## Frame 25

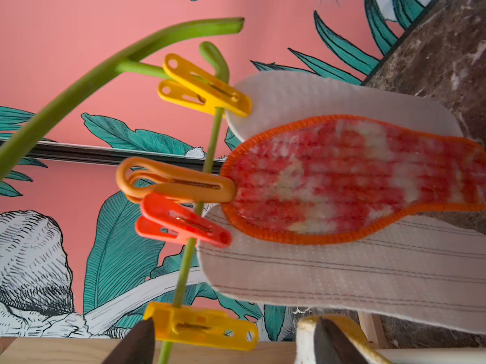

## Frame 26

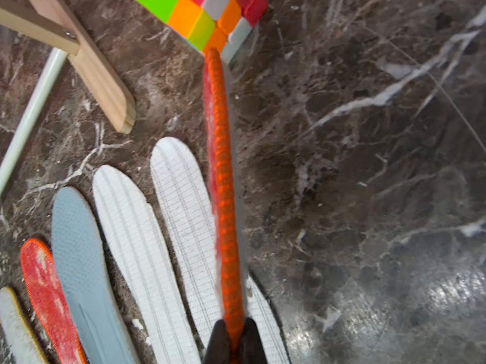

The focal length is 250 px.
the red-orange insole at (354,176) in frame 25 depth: 0.16 m.
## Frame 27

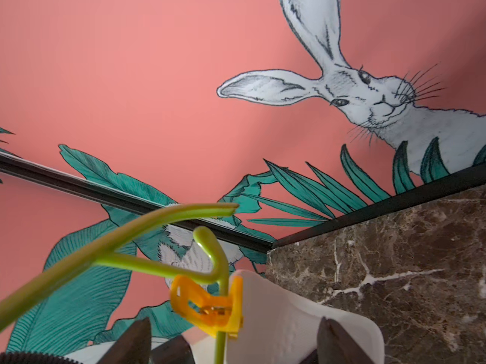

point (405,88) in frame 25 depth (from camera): 0.33 m.
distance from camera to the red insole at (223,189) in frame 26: 0.09 m.
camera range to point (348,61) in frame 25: 0.43 m.
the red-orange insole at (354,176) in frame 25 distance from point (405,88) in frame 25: 0.24 m.
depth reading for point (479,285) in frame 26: 0.15 m.
